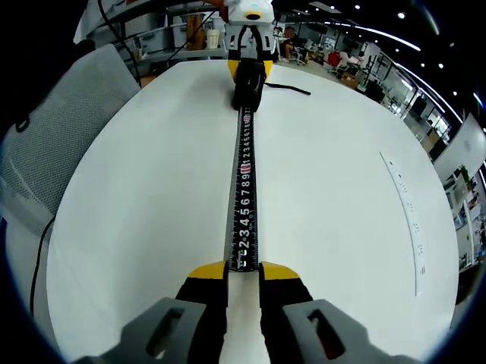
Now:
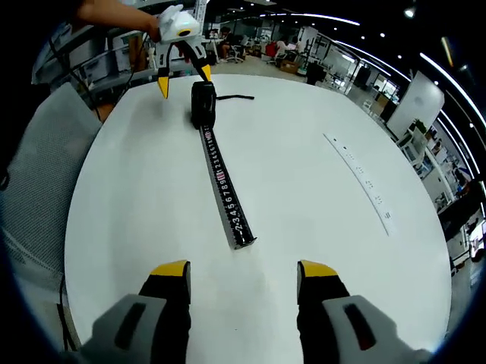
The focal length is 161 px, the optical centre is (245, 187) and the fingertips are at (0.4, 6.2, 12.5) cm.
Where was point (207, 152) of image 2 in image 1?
[240, 136]
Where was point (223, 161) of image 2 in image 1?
[254, 150]
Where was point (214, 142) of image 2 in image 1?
[251, 128]
